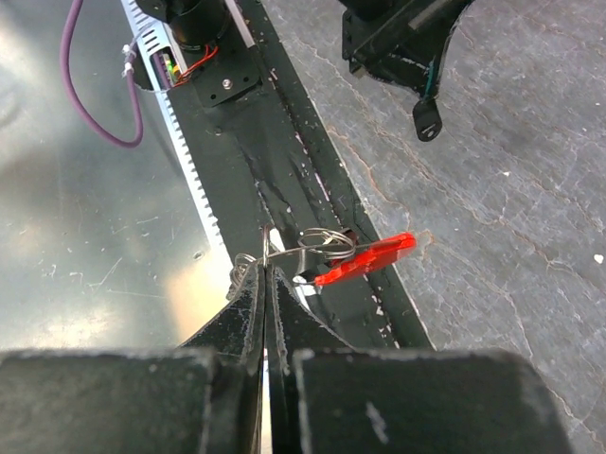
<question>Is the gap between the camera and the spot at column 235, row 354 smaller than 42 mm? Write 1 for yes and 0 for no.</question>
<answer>0</answer>
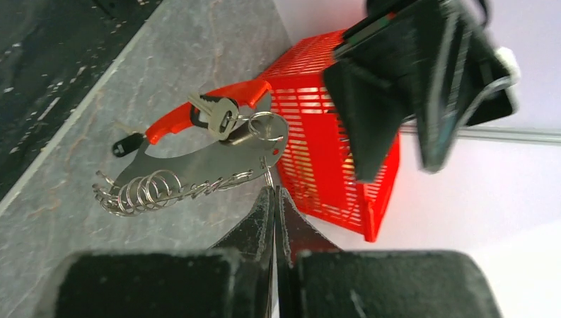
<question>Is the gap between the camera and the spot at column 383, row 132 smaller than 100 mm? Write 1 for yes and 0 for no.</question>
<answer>0</answer>
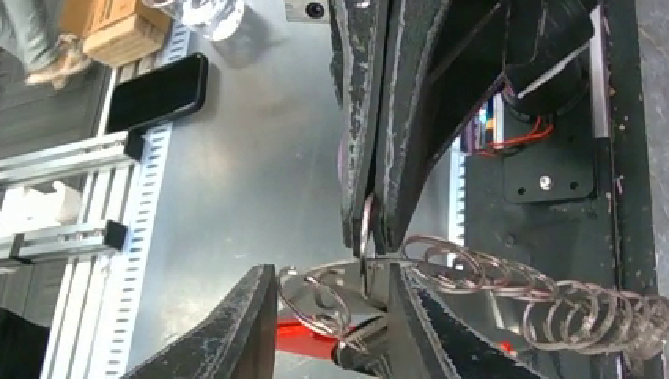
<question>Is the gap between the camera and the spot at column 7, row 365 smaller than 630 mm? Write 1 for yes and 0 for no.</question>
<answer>0</answer>
